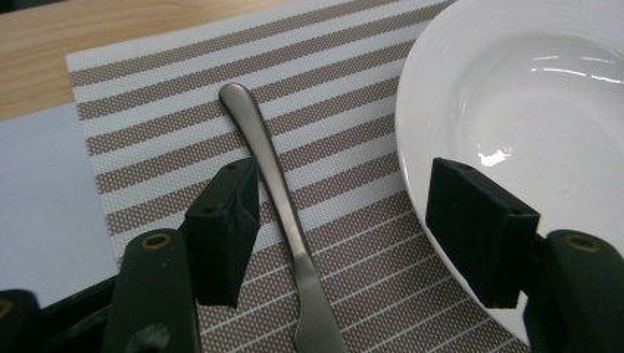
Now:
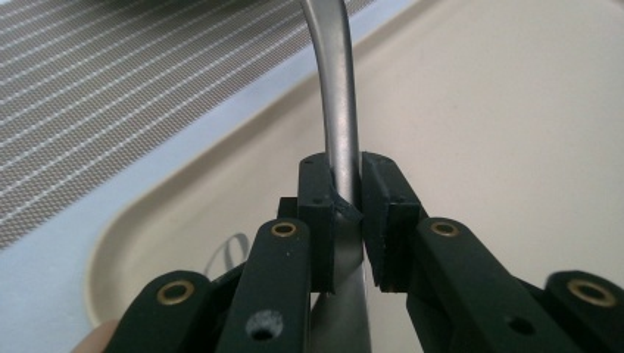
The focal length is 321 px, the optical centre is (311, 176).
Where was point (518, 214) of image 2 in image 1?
out of view
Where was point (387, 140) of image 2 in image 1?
out of view
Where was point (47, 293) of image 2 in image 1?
out of view
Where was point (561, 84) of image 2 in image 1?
out of view
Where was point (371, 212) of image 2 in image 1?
on the gripper
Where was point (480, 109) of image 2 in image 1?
out of view
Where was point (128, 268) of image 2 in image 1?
out of view
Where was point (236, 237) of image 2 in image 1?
out of view
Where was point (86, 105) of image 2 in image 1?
out of view
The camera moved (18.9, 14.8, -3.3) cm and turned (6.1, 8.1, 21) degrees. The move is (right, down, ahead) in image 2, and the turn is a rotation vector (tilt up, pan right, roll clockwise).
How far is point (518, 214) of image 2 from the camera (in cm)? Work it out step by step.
Same point in image 1: out of view, so can't triangulate
Depth by eye ≈ 15.4 cm
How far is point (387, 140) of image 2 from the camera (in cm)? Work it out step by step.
Same point in image 1: out of view, so can't triangulate
Depth by eye ≈ 16.7 cm
